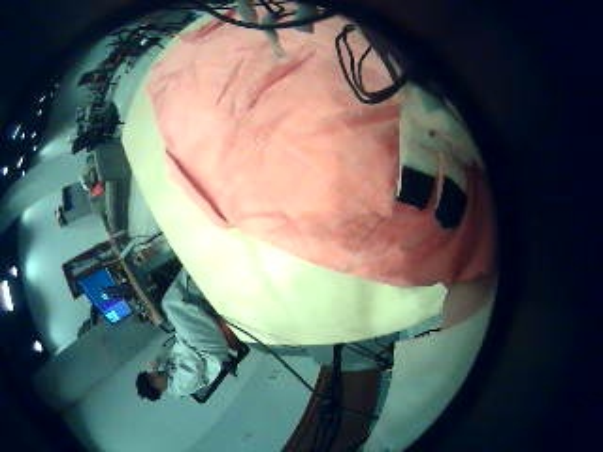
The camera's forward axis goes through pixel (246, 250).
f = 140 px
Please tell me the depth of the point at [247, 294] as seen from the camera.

24.9 cm, roughly.

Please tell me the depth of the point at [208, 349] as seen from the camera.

81.1 cm, roughly.

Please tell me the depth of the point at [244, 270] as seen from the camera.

22.6 cm, roughly.

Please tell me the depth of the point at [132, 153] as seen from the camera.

27.7 cm, roughly.

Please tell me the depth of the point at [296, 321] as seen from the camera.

21.2 cm, roughly.

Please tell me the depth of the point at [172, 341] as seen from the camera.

114.1 cm, roughly.

